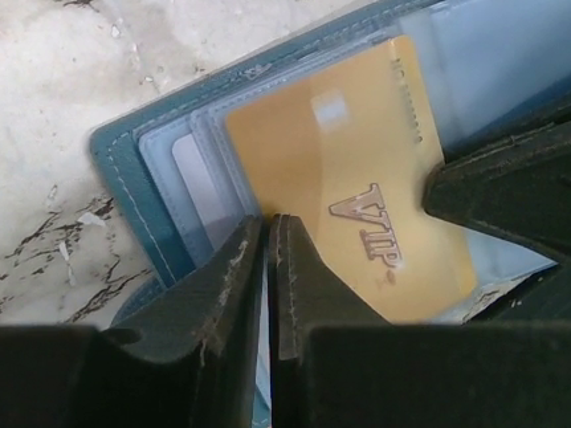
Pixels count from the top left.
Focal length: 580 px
**Is the gold card sitting left or right of the fingertips?**
Easy: right.

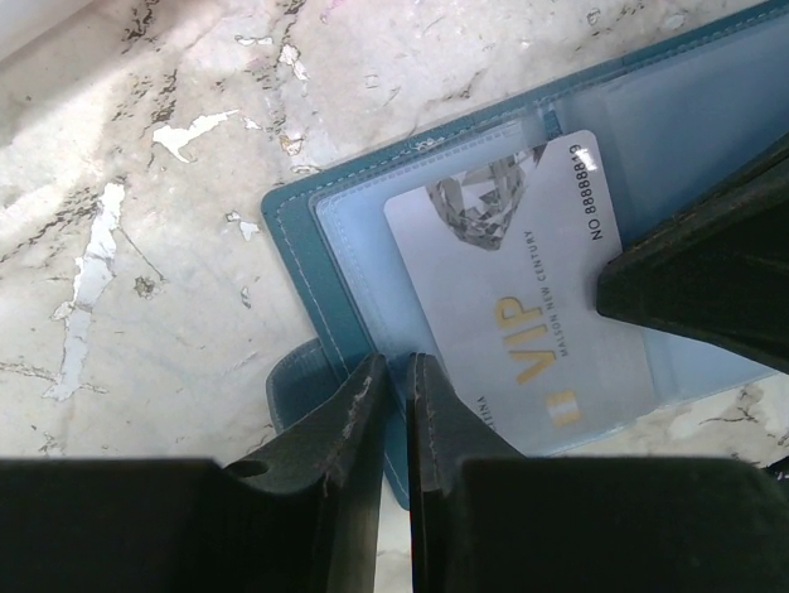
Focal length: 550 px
**Is the card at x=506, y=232 sitting left or right of the fingertips?**
Easy: right.

